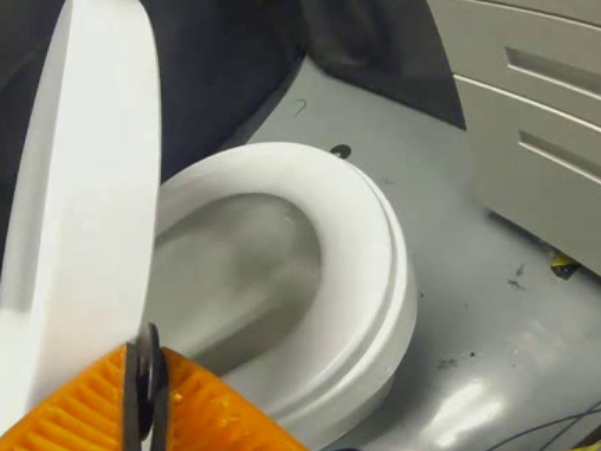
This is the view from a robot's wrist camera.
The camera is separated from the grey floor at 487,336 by 0.650 meters.
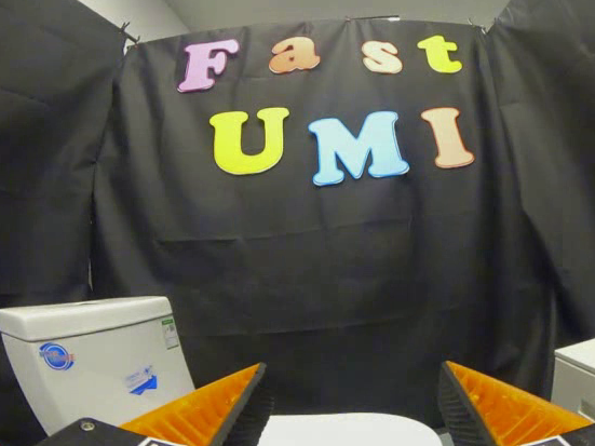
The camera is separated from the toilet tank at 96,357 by 0.434 meters.
